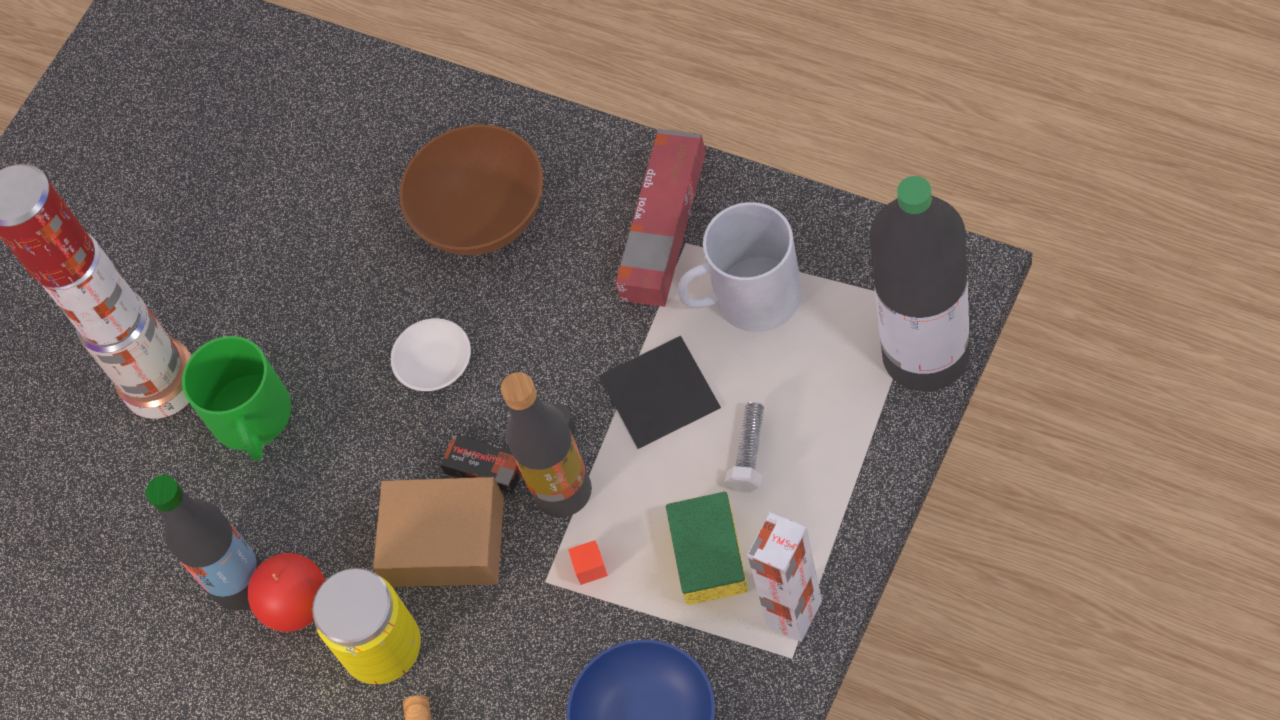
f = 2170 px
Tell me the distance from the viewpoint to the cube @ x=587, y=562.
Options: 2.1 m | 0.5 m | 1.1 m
2.1 m
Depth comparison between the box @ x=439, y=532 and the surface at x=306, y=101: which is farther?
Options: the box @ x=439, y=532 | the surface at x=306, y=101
the surface at x=306, y=101
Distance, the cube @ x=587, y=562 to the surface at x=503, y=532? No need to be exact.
0.1 m.
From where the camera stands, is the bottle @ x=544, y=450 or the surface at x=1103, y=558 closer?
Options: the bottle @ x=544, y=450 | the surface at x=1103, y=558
the bottle @ x=544, y=450
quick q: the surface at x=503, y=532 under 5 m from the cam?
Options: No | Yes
Yes
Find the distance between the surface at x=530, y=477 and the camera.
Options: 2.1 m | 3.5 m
2.1 m
